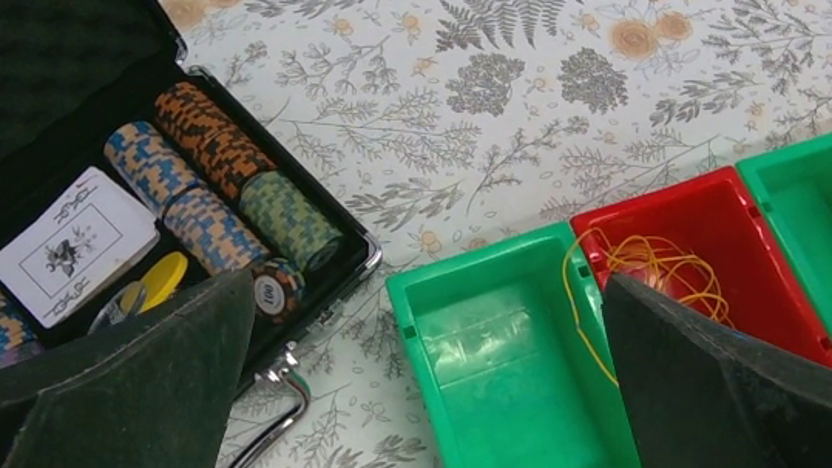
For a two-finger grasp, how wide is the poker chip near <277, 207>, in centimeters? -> 3.6 cm
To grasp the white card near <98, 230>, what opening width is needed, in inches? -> 3.7 in
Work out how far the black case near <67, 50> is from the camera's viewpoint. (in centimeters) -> 39.6 cm
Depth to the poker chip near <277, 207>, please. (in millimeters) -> 404 mm
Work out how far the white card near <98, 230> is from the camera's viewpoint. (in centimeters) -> 41.0 cm
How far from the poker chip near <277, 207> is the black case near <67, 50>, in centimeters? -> 17.3 cm
